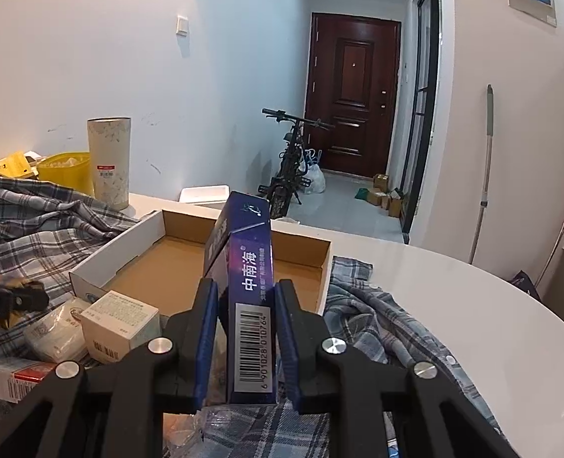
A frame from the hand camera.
**Camera-wise, the cream carton at 120,325 or the tall pale cylinder at 110,162, which is closer?**
The cream carton.

**Who's farther from the camera here, the upright purple cigarette box at 248,275 or the white round table at 468,310?**
The white round table.

**What's the straight distance from the white round table at 468,310 over to the white wrapped packet at 58,332 (millimeters)?**
Around 467 mm.

**i need the depth for the white wrapped packet at 58,332
Measure in millimeters.**
Around 201 mm.

**From the camera, how far is point 163,154 (millimeters)?**
Around 1314 mm.

**What is the distance between the yellow tub at 65,170 and the upright purple cigarette box at 248,275, measured point to point (millimeters)?**
Around 507 mm.

**At what distance from the camera does the yellow tub at 65,170 appear (millimeters)?**
Around 444 mm.

